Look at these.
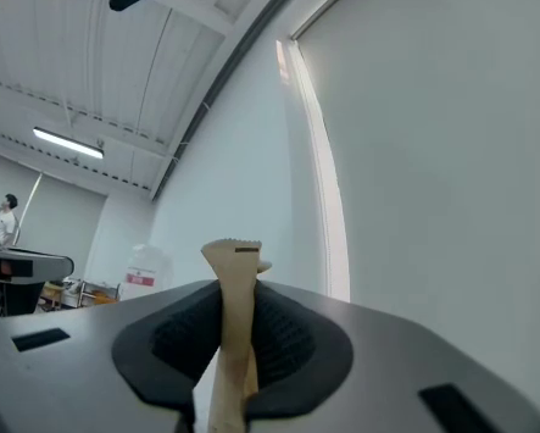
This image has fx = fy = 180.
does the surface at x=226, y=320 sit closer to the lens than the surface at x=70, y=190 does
Yes.
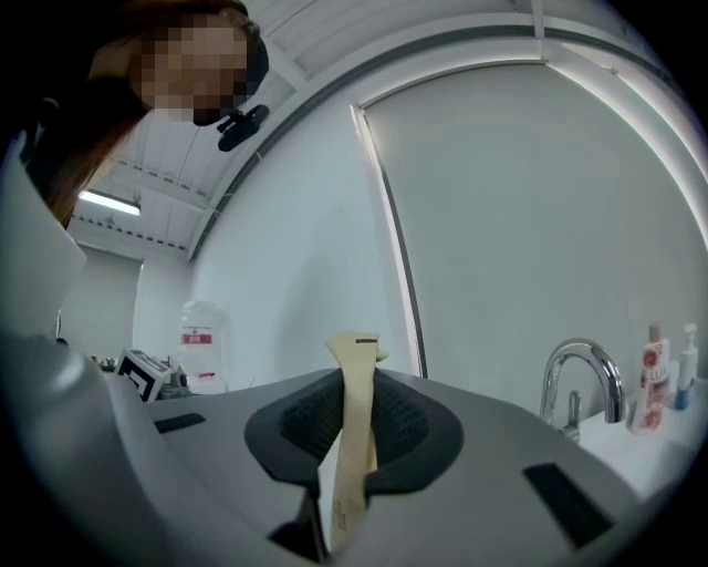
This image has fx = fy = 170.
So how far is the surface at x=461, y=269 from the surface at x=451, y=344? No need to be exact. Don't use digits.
Twenty-three centimetres.
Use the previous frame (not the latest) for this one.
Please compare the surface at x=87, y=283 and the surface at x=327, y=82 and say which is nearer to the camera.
The surface at x=327, y=82.
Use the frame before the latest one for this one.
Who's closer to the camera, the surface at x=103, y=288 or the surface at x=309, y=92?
The surface at x=309, y=92.
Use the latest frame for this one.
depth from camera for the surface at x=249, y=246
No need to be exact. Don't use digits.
Ninety-six centimetres.
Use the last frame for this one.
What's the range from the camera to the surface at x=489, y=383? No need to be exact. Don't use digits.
Thirty-five centimetres.
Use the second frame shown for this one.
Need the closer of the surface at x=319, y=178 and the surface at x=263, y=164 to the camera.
The surface at x=319, y=178.
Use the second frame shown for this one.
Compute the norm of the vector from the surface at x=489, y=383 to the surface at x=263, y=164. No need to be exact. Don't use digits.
Two hundred twelve centimetres.
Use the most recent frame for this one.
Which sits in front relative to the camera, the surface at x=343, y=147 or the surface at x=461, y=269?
The surface at x=461, y=269.
